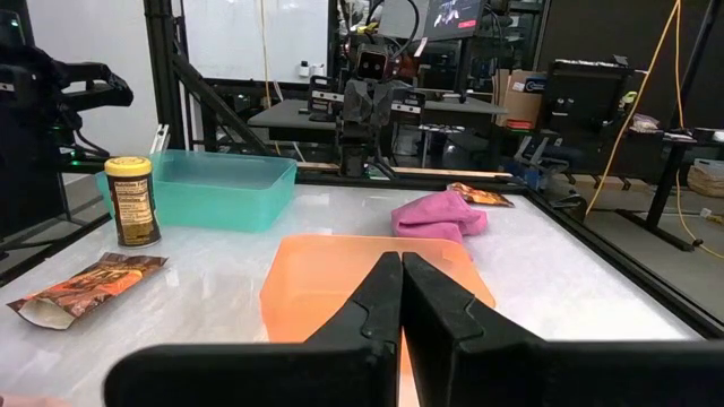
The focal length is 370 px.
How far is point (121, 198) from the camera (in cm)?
42.5
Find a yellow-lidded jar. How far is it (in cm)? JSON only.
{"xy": [127, 169], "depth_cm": 40.9}
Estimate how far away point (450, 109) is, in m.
1.079
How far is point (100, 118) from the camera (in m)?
2.518
